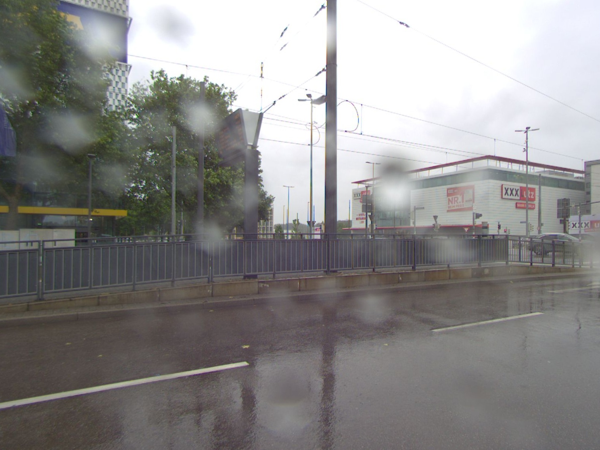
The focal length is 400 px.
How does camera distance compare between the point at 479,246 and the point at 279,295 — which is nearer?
the point at 279,295

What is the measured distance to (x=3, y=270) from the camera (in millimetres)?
6383

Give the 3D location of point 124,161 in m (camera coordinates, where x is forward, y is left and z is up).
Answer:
(34.37, 14.97, 5.20)

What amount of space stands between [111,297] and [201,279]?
1.67 metres

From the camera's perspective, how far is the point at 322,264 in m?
9.41

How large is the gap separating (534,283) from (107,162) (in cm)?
3030

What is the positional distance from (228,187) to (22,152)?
647 inches

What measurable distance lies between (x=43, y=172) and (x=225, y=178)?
14736 mm

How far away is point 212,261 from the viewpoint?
805 cm

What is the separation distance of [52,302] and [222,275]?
9.82ft

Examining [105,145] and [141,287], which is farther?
[105,145]

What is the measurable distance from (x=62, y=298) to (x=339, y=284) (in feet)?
18.5

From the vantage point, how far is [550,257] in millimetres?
14484

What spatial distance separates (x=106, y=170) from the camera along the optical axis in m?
31.1

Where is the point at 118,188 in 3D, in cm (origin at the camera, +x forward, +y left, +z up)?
(3177, 1436, 274)

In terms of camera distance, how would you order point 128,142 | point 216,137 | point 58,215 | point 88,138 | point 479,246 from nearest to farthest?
point 216,137, point 479,246, point 88,138, point 128,142, point 58,215

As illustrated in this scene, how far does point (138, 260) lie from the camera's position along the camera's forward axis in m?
7.38

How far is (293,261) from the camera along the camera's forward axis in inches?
356

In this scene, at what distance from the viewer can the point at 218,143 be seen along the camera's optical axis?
9.77 metres

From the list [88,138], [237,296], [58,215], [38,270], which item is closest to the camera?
[38,270]

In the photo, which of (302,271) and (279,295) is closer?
(279,295)

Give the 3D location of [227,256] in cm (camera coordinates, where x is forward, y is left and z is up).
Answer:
(823, 149, -63)

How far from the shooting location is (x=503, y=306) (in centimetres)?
1291
